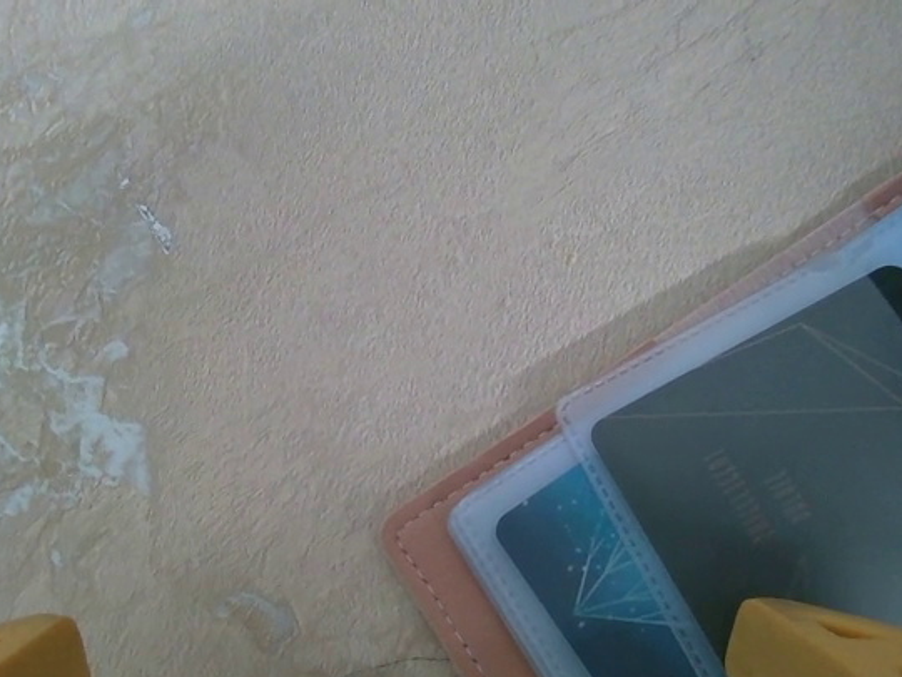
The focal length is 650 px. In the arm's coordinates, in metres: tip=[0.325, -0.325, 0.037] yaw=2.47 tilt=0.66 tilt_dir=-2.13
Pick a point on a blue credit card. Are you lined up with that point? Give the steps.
Blue credit card: at (562, 542)
Going straight down, the gripper lands at: (408, 617)
Gap right in the picture ≈ 0.025 m
Gap up in the picture ≈ 0.012 m
Picture right, in the arm's axes = (cos(yaw), sin(yaw)) = (cos(2.47), sin(2.47)) = (-0.783, 0.622)
Picture up, in the arm's axes = (-sin(yaw), cos(yaw)) = (-0.622, -0.783)
Move = gap right * picture right + gap up * picture up = 0.025 * (-0.783, 0.622) + 0.012 * (-0.622, -0.783) = (-0.027, 0.006) m
New position = tip + move = (0.325, -0.325) + (-0.027, 0.006) = (0.298, -0.319) m
Length of the move = sqrt((-0.027)^2 + 0.006^2) = 0.028 m
Lined up (within 0.02 m)? 0.028 >= 0.02, so no
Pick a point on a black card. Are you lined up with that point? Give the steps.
Black card: at (774, 472)
Going straight down, the gripper lands at: (408, 617)
Gap right in the picture ≈ 0.057 m
Gap up in the picture ≈ 0.023 m
Picture right, in the arm's axes = (cos(yaw), sin(yaw)) = (cos(2.47), sin(2.47)) = (-0.783, 0.622)
Picture up, in the arm's axes = (-sin(yaw), cos(yaw)) = (-0.622, -0.783)
Move = gap right * picture right + gap up * picture up = 0.057 * (-0.783, 0.622) + 0.023 * (-0.622, -0.783) = (-0.059, 0.017) m
New position = tip + move = (0.325, -0.325) + (-0.059, 0.017) = (0.266, -0.308) m
Length of the move = sqrt((-0.059)^2 + 0.017^2) = 0.061 m
Lined up (within 0.02 m)? 0.061 >= 0.02, so no
